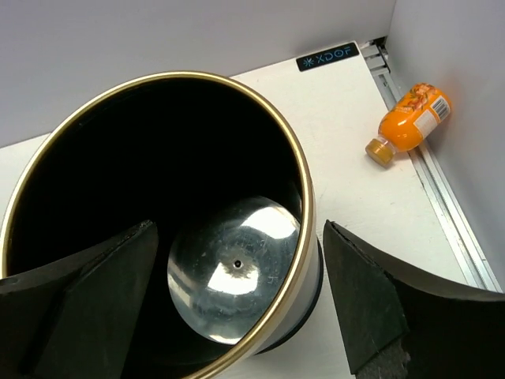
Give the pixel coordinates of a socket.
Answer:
I don't see any socket in this image.
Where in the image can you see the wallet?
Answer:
I can't find the wallet in this picture.
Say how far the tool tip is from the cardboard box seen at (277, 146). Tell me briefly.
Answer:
The camera can't see the cardboard box from here.
